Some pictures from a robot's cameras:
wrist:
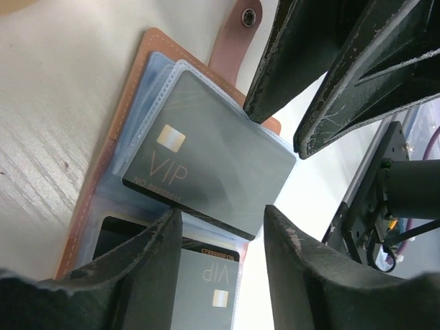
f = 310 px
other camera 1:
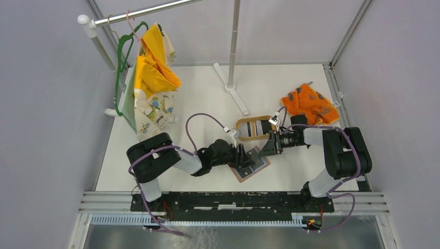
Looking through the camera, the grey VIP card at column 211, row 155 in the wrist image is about 14.5 cm away.
